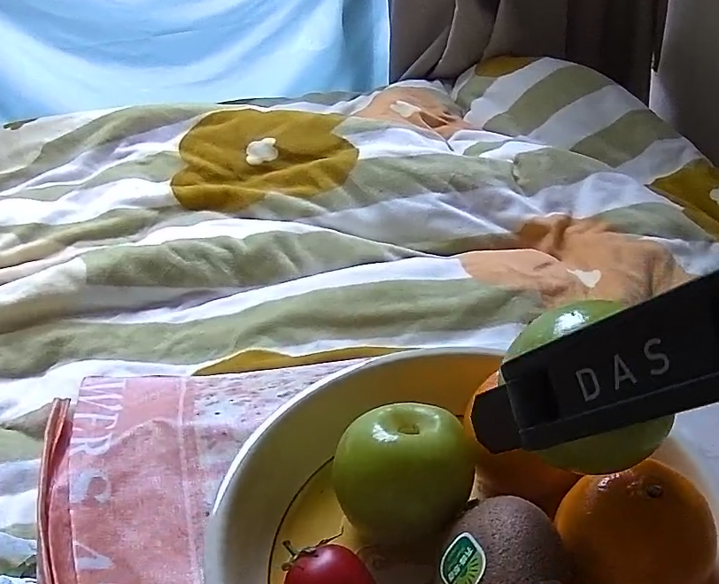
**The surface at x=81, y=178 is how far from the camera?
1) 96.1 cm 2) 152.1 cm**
1

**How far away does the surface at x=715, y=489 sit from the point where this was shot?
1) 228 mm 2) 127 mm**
1

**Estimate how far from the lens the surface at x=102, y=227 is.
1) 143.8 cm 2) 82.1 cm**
2

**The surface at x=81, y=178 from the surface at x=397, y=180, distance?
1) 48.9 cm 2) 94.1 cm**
1

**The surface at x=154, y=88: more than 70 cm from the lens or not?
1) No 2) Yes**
2

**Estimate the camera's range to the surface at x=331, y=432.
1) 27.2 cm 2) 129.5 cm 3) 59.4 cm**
1

